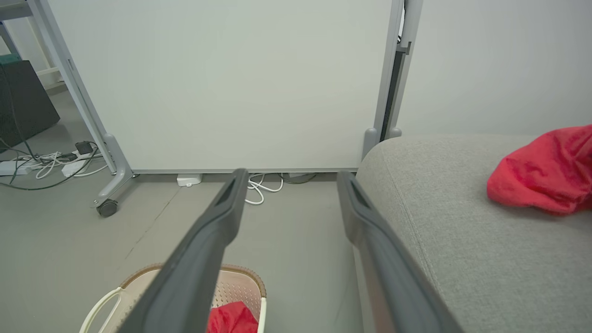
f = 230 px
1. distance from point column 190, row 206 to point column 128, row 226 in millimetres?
about 204mm
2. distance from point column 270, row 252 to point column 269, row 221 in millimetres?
about 117mm
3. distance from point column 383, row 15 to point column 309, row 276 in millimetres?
about 708mm
